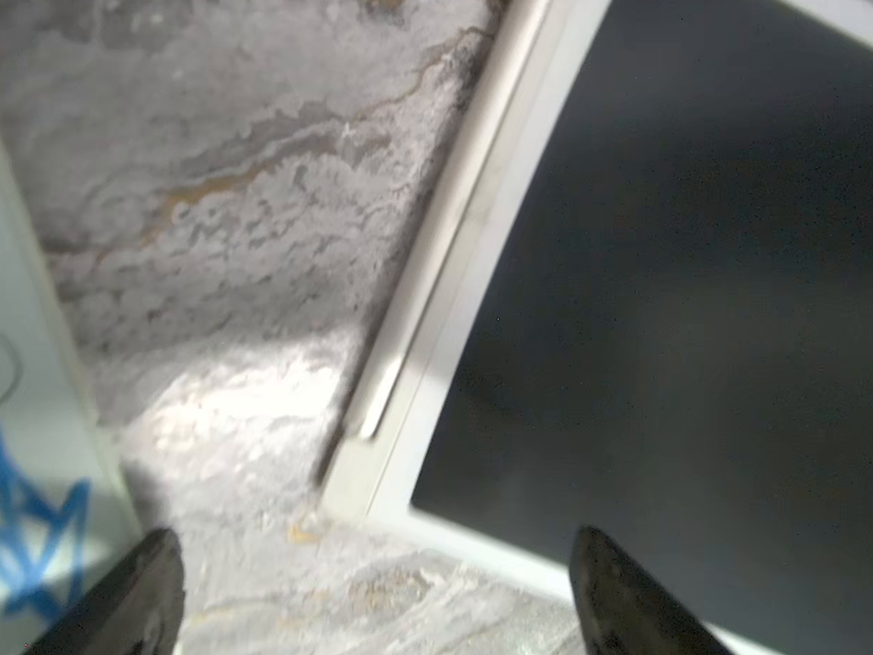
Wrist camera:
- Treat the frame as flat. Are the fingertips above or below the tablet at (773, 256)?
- The fingertips appear below the tablet at (773, 256) in the frame.
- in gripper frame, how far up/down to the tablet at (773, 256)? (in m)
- The gripper should go 0.042 metres up.
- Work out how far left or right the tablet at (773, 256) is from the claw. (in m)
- Best guess: 0.100 metres right.
